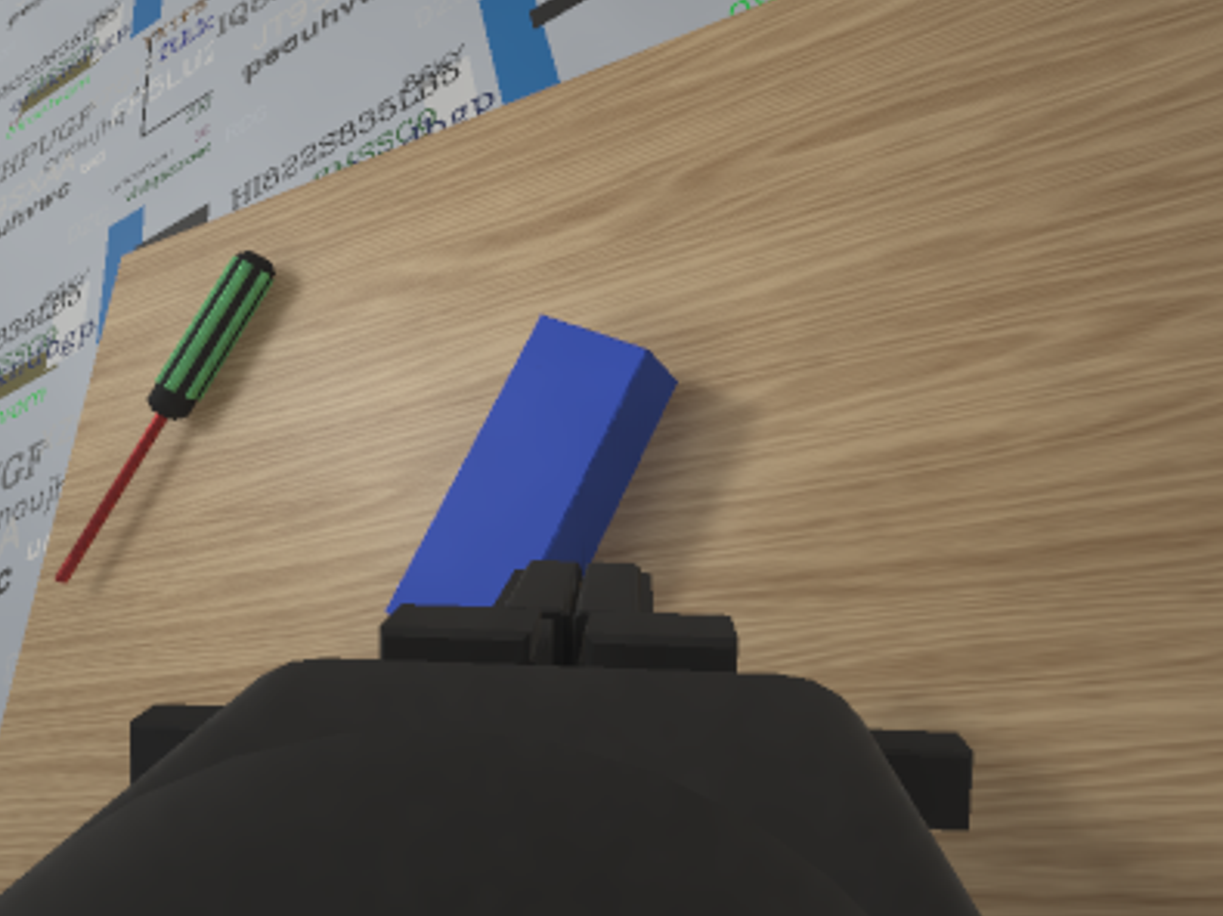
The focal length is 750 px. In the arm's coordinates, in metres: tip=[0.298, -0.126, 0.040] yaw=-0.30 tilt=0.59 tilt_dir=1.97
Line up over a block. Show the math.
Block: pixel (543, 465)
Where the gripper would land: (660, 644)
Error right in the picture: about -0.023 m
Error up in the picture: about 0.041 m
Picture right, in the arm's axes = (cos(yaw), sin(yaw)) = (cos(-0.30), sin(-0.30)) = (0.955, -0.296)
Picture up, in the arm's axes = (-sin(yaw), cos(yaw)) = (0.296, 0.955)
Move = error right * picture right + error up * picture up = -0.023 * (0.955, -0.296) + 0.041 * (0.296, 0.955) = (-0.010, 0.046) m
Target = tip + move = (0.298, -0.126) + (-0.010, 0.046) = (0.288, -0.080) m
Length of the move = sqrt((-0.010)^2 + 0.046^2) = 0.047 m
Lined up before moving (within 0.02 m)? 0.047 >= 0.02, so no
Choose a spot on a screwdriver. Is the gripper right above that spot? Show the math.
Screwdriver: pixel (187, 372)
Where the gripper would land: (660, 644)
Error right in the picture: about -0.185 m
Error up in the picture: about 0.094 m
Picture right, in the arm's axes = (cos(yaw), sin(yaw)) = (cos(-0.30), sin(-0.30)) = (0.955, -0.296)
Picture up, in the arm's axes = (-sin(yaw), cos(yaw)) = (0.296, 0.955)
Move = error right * picture right + error up * picture up = -0.185 * (0.955, -0.296) + 0.094 * (0.296, 0.955) = (-0.149, 0.145) m
Target = tip + move = (0.298, -0.126) + (-0.149, 0.145) = (0.149, 0.019) m
Length of the move = sqrt((-0.149)^2 + 0.145^2) = 0.208 m
Lined up (within 0.02 m)? 0.208 >= 0.02, so no
